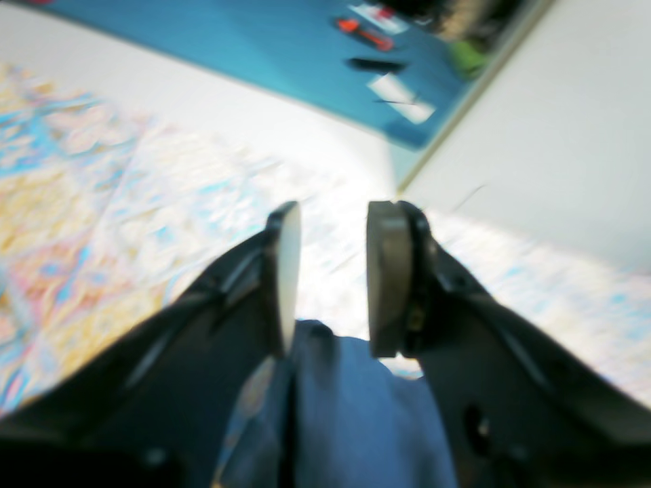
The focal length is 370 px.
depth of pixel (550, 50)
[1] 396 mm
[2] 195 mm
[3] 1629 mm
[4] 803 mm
1
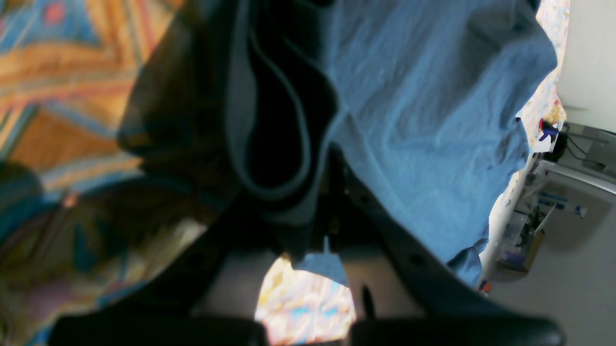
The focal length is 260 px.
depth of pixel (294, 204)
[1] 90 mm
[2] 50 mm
1
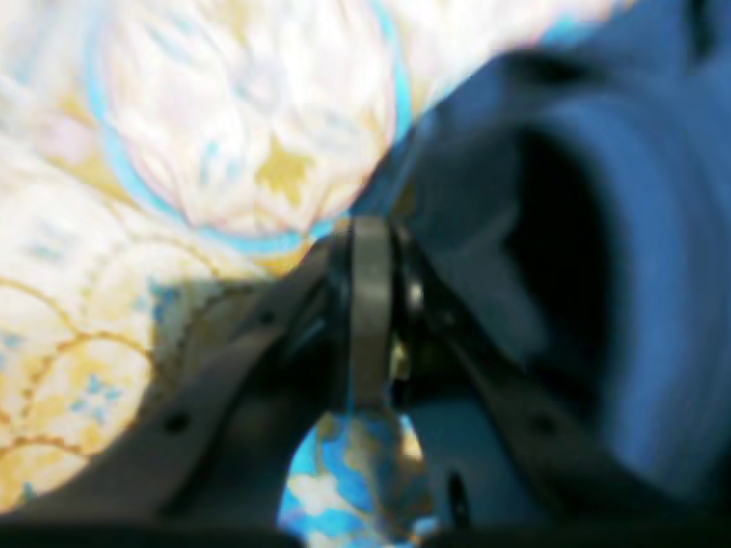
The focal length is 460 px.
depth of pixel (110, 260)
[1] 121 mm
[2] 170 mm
1
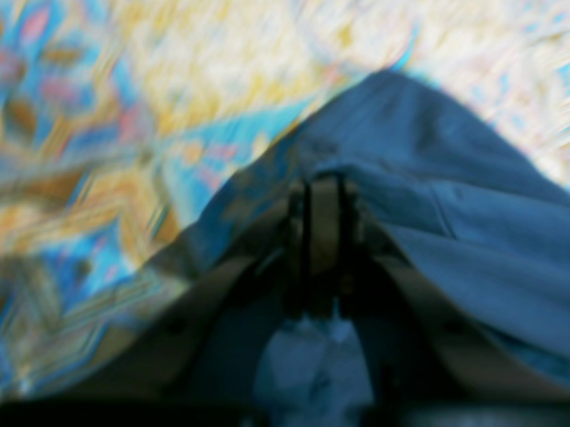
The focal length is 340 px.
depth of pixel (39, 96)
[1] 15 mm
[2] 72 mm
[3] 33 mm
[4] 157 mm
4
